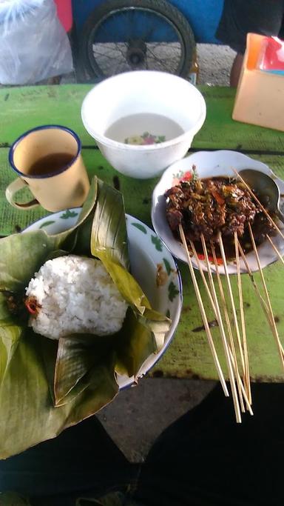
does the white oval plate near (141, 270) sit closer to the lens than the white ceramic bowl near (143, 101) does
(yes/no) yes
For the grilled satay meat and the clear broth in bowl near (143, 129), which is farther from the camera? My answer is the clear broth in bowl.
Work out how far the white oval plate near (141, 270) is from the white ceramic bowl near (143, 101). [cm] Somewhere around 21.5 cm.
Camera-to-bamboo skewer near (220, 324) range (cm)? The bamboo skewer near (220, 324) sits about 46.5 cm away.
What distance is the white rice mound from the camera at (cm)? The camera is 48.2 cm from the white rice mound.
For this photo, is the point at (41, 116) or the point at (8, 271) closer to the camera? That would be the point at (8, 271).
